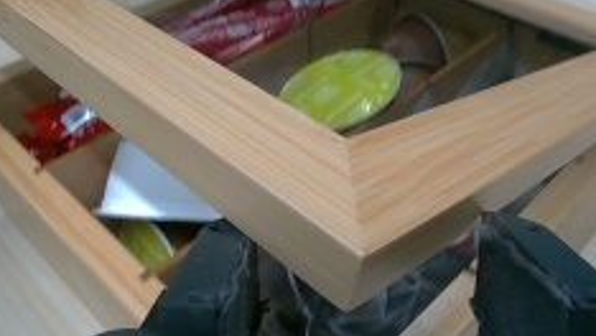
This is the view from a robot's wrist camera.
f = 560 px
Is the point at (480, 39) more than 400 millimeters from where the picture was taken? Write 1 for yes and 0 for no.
0
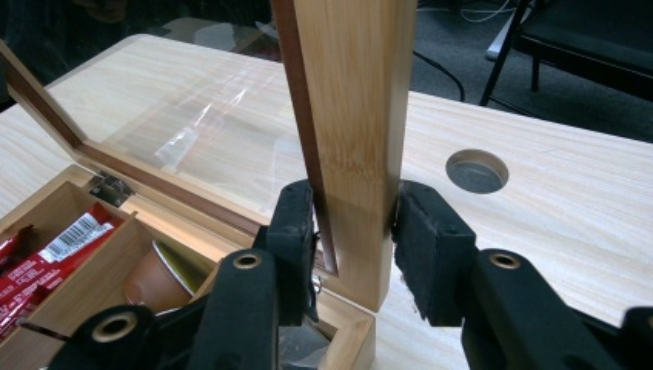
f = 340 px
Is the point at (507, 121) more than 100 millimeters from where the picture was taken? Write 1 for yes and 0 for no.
1
